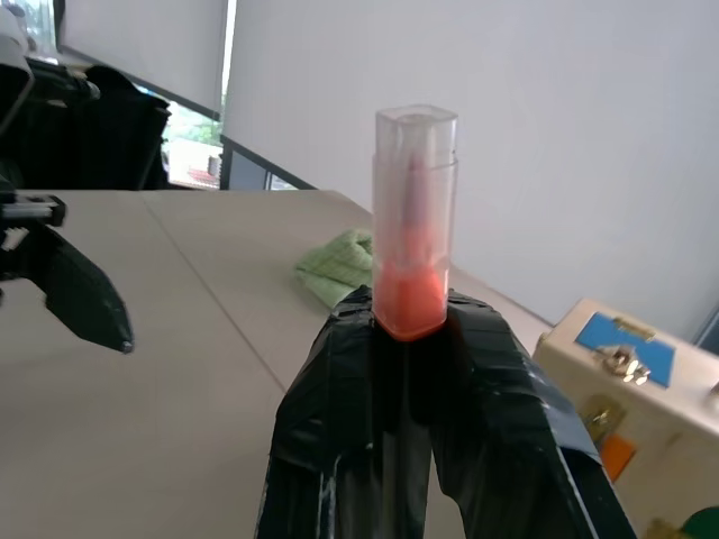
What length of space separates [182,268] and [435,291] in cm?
48.7

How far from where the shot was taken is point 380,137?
66 mm

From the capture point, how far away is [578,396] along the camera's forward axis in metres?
0.28

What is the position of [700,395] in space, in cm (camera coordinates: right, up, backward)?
(20.4, -7.4, -25.8)

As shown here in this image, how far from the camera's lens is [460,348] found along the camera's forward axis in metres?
0.07

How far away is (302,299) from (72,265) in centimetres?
31.9

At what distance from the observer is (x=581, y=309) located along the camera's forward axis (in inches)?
13.37

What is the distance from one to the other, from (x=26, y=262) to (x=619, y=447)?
338mm

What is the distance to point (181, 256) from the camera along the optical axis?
530 millimetres

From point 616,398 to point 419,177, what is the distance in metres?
0.27

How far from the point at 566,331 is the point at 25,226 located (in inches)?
12.68

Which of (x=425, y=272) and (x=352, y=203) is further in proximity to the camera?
(x=352, y=203)

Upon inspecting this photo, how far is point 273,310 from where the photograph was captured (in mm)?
471

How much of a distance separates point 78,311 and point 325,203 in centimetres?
63.3

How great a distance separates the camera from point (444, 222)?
0.07 metres

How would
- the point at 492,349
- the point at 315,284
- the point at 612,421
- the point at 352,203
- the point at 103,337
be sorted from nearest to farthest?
the point at 492,349, the point at 103,337, the point at 612,421, the point at 315,284, the point at 352,203

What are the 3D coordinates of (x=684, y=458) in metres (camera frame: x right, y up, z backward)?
(0.188, -0.108, -0.250)

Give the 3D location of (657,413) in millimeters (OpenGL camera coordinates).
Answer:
(174, -83, -252)

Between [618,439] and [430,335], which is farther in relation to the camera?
[618,439]

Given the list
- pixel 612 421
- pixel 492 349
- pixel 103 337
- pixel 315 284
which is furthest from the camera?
pixel 315 284

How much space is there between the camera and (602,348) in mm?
282

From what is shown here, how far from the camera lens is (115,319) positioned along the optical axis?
0.588 ft

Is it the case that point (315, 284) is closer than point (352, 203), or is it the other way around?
point (315, 284)
